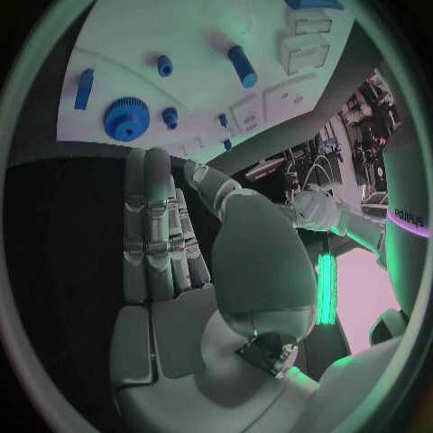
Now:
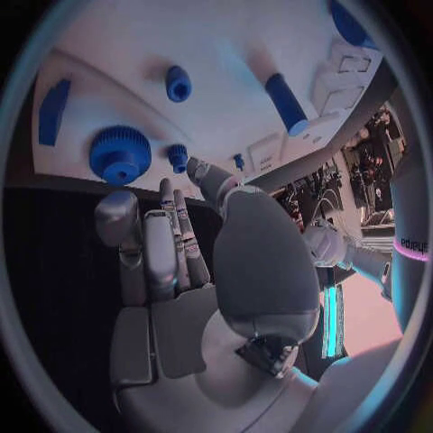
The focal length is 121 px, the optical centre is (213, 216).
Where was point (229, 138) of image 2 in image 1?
[210, 99]
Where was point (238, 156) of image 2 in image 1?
[222, 116]
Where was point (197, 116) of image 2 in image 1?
[181, 85]
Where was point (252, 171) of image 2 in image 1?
[238, 131]
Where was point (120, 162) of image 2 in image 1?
[127, 122]
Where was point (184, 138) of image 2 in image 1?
[174, 102]
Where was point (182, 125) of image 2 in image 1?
[172, 92]
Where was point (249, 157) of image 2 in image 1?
[232, 117]
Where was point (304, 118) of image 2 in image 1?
[254, 73]
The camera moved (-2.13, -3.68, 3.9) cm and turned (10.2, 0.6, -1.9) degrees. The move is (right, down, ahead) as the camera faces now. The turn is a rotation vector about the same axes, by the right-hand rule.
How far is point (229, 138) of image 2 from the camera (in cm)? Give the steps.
In image 1: (210, 99)
Lens distortion: too large to triangulate
Depth ≈ 13.8 cm
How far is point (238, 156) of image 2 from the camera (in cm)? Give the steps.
In image 1: (222, 116)
Lens distortion: too large to triangulate
Depth ≈ 18.2 cm
